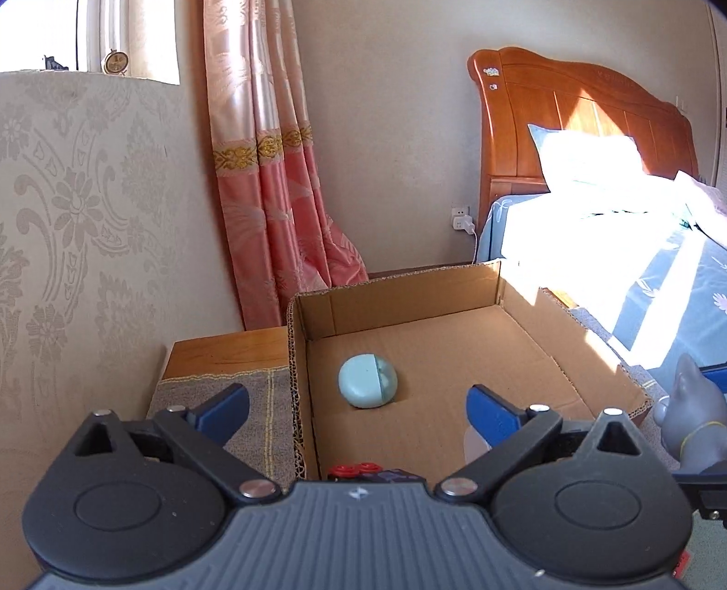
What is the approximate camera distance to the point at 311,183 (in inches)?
36.59

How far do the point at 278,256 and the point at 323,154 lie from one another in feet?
1.982

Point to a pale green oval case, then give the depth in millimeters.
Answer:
(369,381), 287 millimeters

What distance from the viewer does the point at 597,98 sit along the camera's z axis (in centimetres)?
113.3

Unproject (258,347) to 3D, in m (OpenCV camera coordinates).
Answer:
(-0.124, 0.062, 0.388)

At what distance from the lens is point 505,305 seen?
1.298ft

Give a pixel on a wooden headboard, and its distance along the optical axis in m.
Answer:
(583, 121), 1.149 m

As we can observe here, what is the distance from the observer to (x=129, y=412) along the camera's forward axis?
0.278 metres

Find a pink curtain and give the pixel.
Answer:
(270, 181)

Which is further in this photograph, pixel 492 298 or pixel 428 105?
pixel 428 105

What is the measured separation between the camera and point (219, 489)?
0.194 ft

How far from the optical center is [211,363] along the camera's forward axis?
0.367m

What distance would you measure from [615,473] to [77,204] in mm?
384

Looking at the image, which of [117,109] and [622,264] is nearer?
[117,109]

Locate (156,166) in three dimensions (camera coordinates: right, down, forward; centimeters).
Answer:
(-30.2, -19.3, 41.2)

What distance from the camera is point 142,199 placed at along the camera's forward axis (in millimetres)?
370

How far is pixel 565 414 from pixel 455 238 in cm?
133.8

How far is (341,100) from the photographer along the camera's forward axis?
1143 millimetres

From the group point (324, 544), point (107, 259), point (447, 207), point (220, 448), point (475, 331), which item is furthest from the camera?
point (447, 207)

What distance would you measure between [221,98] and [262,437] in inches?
25.98
